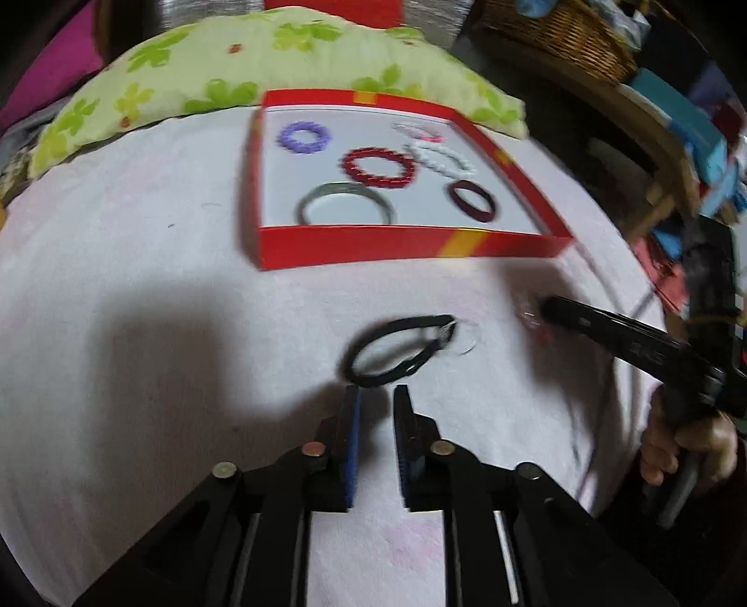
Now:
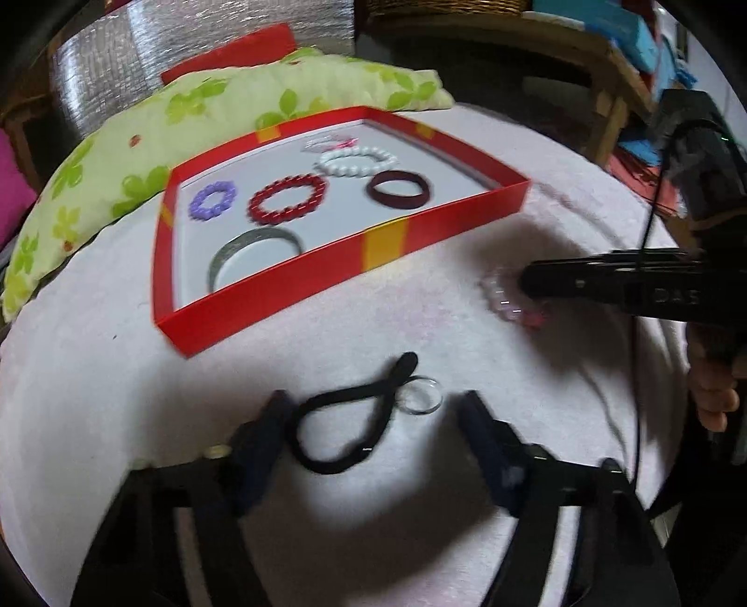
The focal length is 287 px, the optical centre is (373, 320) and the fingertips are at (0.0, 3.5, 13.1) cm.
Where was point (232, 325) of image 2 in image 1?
[317, 257]
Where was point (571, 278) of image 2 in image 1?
[578, 315]
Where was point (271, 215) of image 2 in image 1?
[366, 177]
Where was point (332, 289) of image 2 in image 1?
[408, 261]
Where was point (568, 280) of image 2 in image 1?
[575, 315]
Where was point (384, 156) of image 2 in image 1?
[466, 165]
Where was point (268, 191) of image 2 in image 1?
[363, 152]
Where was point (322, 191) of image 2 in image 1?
[412, 174]
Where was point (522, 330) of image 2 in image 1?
[535, 342]
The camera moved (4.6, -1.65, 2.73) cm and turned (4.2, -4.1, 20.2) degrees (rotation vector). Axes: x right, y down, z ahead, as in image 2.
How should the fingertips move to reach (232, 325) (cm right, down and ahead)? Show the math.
Same point in image 1: (317, 257)
Lens distortion: too large to triangulate
Depth ≈ 13.6 cm
Right of the camera ≈ -7.3 cm
Down from the camera ≈ 0.2 cm
From the fingertips = (right, down, depth) − fingertips = (-7.3, 0.2, 13.6) − (0.0, 3.5, 13.1) = (-7.3, -3.3, 0.5) cm
Between the fingers? no
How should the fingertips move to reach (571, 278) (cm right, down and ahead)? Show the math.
Same point in image 1: (578, 315)
Lens distortion: too large to triangulate
Depth ≈ 12.3 cm
Right of the camera ≈ 10.4 cm
Down from the camera ≈ -2.2 cm
From the fingertips = (right, down, depth) − fingertips = (10.4, -2.2, 12.3) − (0.0, 3.5, 13.1) = (10.4, -5.7, -0.8) cm
Between the fingers? no
